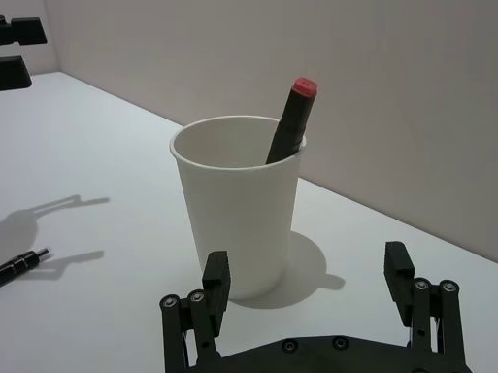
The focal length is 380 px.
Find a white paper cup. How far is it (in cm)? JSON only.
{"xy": [239, 204], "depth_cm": 22.6}
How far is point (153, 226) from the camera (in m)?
0.341
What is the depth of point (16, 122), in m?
0.553
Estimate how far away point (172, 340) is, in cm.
12.7
